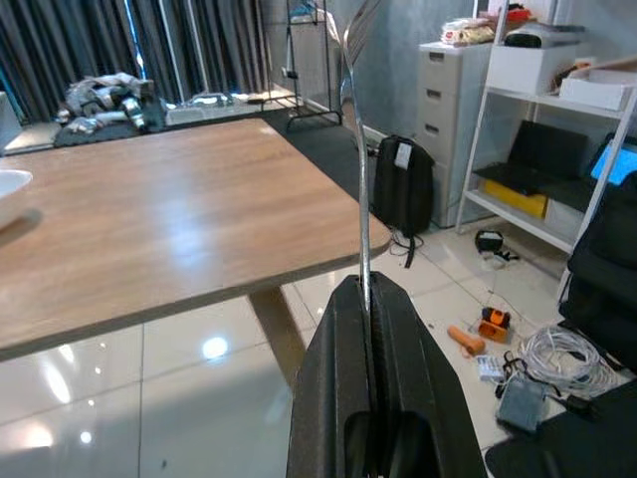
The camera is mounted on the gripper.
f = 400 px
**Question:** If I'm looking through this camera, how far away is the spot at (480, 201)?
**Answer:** Around 154.1 centimeters.

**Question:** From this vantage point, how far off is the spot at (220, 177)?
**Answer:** Around 59.2 centimeters.

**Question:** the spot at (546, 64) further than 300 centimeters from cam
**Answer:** No.

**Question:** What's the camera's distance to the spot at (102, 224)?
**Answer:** Around 47.9 centimeters.

